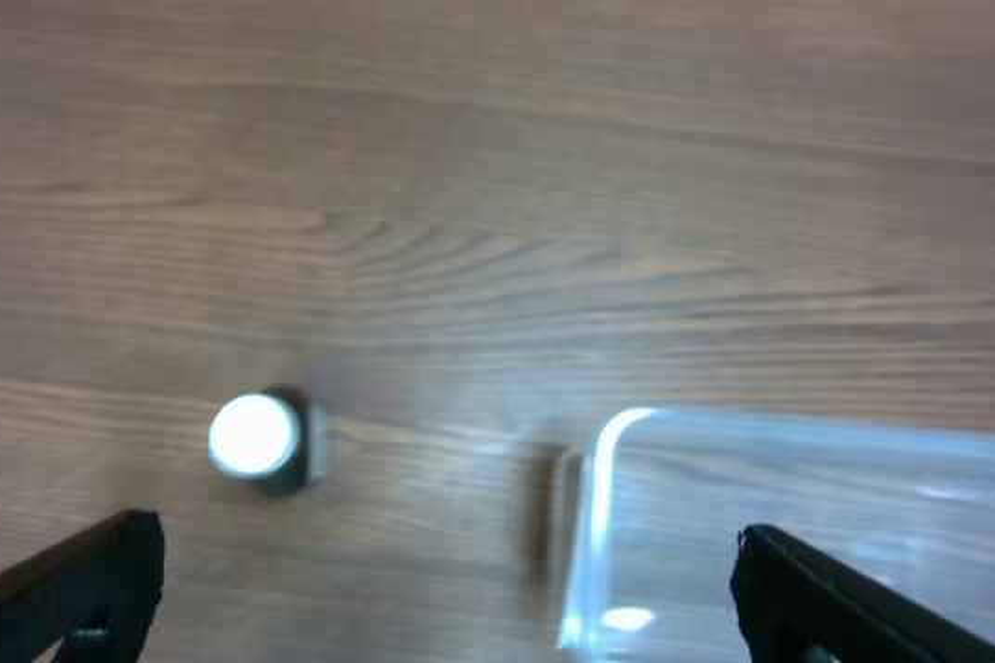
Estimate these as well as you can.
the container at (905, 498) horizontal side vs hand	right
end effector approach offset of the container at (905, 498)	201 millimeters
